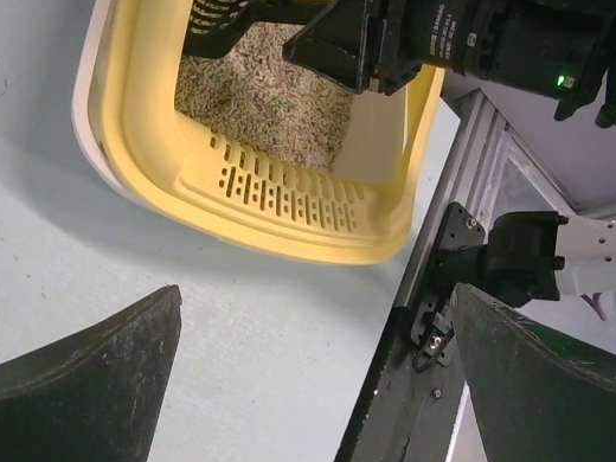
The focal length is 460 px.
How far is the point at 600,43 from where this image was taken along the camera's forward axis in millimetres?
232

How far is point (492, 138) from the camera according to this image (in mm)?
672

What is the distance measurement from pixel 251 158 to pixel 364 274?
0.663 feet

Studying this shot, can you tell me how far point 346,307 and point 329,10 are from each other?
0.274 m

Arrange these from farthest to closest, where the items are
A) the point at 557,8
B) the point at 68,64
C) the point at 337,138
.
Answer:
the point at 337,138
the point at 68,64
the point at 557,8

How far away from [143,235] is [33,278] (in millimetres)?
81

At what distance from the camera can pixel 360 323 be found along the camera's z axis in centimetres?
46.9

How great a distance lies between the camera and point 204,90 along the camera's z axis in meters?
0.400

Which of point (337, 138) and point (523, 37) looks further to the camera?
point (337, 138)

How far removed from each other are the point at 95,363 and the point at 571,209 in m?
0.829

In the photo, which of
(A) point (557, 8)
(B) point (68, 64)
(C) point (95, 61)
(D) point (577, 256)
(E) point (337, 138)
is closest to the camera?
(A) point (557, 8)

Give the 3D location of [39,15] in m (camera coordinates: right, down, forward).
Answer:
(-0.208, -0.167, 0.361)

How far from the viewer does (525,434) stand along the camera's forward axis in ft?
0.301

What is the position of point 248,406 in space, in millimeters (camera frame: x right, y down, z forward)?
(-50, 146, 386)

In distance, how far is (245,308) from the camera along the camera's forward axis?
40.2cm

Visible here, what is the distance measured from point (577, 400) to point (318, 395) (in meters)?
0.375

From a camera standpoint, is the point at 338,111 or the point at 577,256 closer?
the point at 577,256

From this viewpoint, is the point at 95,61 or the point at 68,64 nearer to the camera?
the point at 95,61

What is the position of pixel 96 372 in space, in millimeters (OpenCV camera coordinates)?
(-42, 28, 93)

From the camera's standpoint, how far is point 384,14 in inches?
11.07

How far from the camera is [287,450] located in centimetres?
39.7

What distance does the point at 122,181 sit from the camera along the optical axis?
0.289 meters

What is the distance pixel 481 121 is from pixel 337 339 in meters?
0.410
